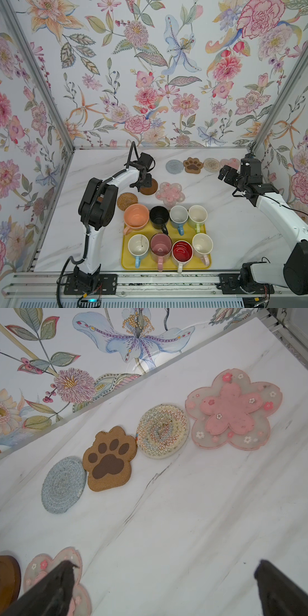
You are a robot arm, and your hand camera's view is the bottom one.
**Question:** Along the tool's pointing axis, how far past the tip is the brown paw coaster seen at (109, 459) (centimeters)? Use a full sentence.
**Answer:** Along the tool axis, the brown paw coaster seen at (109, 459) sits beyond the tool tip by 26.3 centimeters.

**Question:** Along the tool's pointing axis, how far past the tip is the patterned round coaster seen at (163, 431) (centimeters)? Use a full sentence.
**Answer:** Along the tool axis, the patterned round coaster seen at (163, 431) sits beyond the tool tip by 26.7 centimeters.

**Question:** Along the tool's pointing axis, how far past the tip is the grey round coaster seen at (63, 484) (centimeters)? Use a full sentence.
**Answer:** Along the tool axis, the grey round coaster seen at (63, 484) sits beyond the tool tip by 26.1 centimeters.

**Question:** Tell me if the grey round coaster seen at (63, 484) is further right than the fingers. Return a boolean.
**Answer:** False

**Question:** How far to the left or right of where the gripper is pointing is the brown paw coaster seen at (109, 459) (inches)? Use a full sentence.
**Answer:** With respect to the gripper tips, the lateral displacement of the brown paw coaster seen at (109, 459) is 3.9 inches to the left.

